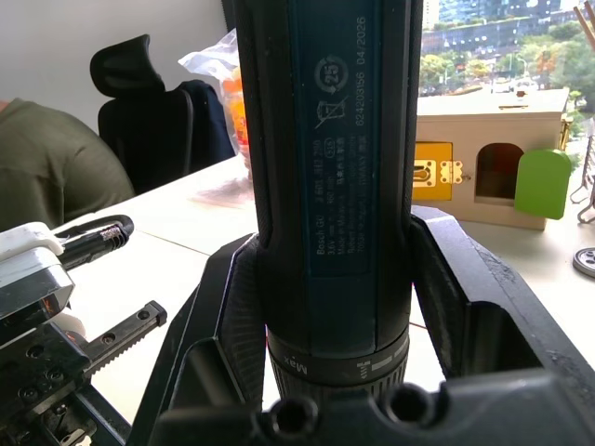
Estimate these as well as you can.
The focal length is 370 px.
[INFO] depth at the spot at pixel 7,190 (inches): 27
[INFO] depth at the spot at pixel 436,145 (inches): 14
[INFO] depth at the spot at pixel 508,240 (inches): 13
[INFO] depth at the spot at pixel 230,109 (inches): 22
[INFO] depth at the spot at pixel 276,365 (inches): 4
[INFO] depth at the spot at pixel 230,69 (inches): 21
